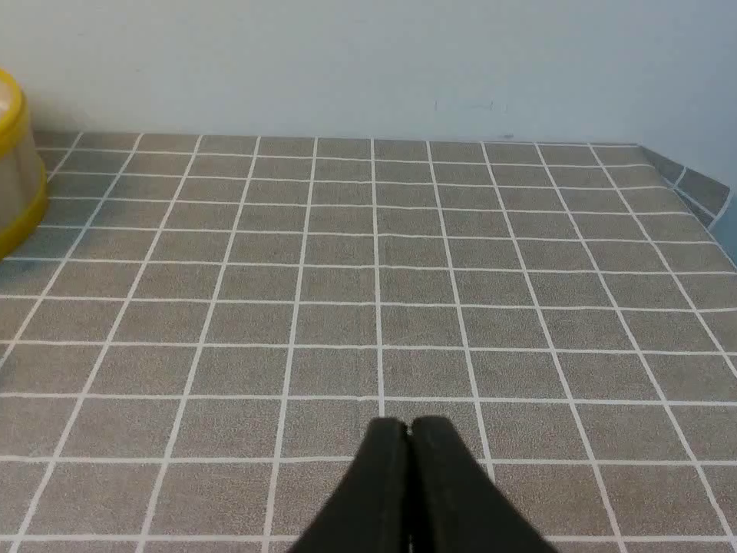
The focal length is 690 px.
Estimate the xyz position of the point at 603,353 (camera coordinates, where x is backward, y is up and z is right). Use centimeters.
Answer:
(-37.5, -4.2, 12.7)

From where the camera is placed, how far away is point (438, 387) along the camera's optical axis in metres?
0.35

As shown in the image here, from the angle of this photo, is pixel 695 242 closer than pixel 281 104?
Yes

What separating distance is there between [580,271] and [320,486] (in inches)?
9.15

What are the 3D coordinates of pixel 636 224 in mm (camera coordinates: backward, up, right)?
(-495, 37, 192)

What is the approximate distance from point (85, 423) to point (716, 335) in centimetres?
33.7

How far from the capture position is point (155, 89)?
570 mm

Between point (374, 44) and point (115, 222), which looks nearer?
point (115, 222)

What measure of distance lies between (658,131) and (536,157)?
11.9 cm

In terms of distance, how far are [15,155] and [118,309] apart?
121 millimetres

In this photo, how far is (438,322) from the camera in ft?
1.28

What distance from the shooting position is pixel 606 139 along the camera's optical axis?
1.999ft

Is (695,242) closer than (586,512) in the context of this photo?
No

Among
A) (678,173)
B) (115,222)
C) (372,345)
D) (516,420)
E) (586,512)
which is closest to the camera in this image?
(586,512)

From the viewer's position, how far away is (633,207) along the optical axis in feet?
1.69

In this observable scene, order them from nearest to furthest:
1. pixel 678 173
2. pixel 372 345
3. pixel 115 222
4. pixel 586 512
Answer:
pixel 586 512 → pixel 372 345 → pixel 115 222 → pixel 678 173

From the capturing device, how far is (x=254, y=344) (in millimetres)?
369

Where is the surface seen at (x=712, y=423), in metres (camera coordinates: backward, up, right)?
(-0.335, -0.072, 0.167)

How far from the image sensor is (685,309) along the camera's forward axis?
41.2 centimetres

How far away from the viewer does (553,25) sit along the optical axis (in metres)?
0.55

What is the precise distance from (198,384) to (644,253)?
30.1 cm

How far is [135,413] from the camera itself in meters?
0.33

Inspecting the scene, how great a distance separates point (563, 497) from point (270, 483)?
12.5 cm
